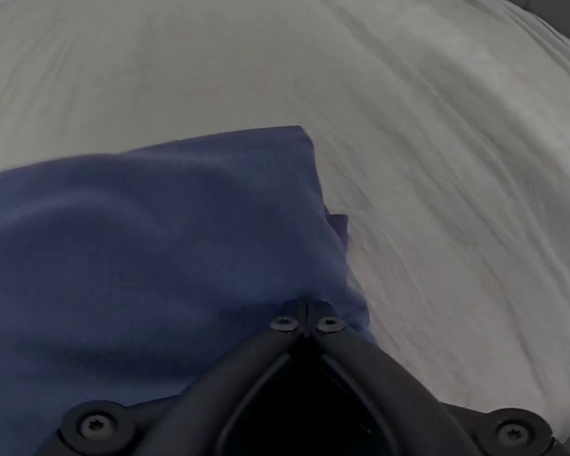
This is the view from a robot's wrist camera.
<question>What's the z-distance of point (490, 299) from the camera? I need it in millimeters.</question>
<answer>132 mm</answer>
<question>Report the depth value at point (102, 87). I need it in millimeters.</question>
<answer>208 mm</answer>
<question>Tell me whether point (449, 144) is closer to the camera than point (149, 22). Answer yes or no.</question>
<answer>Yes</answer>
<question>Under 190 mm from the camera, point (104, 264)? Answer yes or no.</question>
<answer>Yes</answer>
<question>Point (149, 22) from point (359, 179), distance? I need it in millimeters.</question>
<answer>324 mm</answer>
